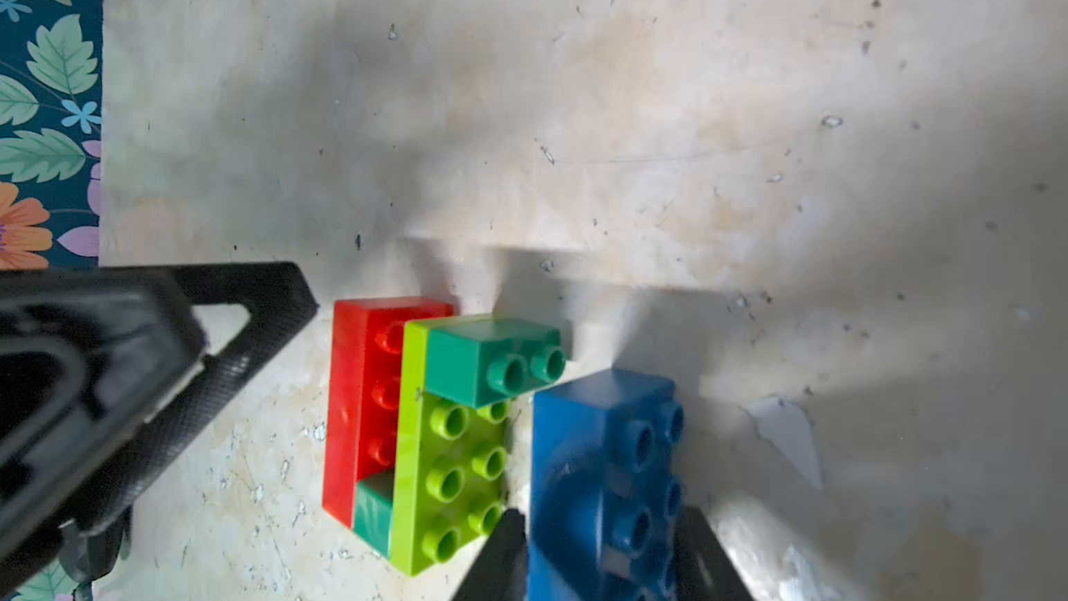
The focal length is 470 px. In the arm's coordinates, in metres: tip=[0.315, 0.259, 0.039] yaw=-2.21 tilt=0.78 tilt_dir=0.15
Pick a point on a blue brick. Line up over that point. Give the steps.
Blue brick: at (597, 454)
Where the gripper would land: (588, 533)
Error right in the picture ≈ 0.008 m
Error up in the picture ≈ 0.020 m
Picture right, in the arm's axes = (cos(yaw), sin(yaw)) = (cos(-2.21), sin(-2.21)) = (-0.597, -0.803)
Picture up, in the arm's axes = (-sin(yaw), cos(yaw)) = (0.803, -0.597)
Move = error right × picture right + error up × picture up = 0.008 × (-0.597, -0.803) + 0.020 × (0.803, -0.597) = (0.011, -0.018) m
New position = tip + move = (0.315, 0.259) + (0.011, -0.018) = (0.326, 0.241) m
Distance to move = √(0.011² + (-0.018)²) = 0.021 m
Lined up before moving (within 0.02 m)? 0.021 ≥ 0.02, so no
